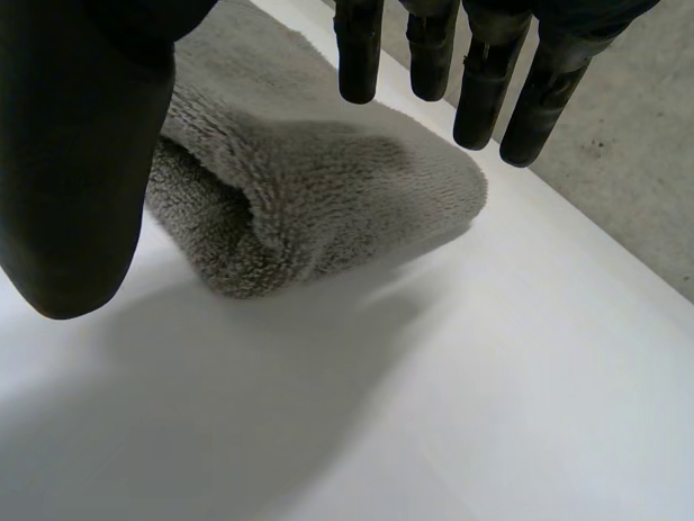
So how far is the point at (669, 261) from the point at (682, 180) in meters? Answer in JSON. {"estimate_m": 0.100}
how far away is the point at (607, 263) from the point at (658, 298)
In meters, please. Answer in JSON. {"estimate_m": 0.073}
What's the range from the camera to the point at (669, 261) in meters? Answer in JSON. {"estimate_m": 0.553}
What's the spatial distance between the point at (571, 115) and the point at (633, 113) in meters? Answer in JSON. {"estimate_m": 0.068}
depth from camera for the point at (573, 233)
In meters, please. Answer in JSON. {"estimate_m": 0.506}
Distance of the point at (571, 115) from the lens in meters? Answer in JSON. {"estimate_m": 0.575}
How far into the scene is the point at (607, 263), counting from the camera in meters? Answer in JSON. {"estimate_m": 0.492}
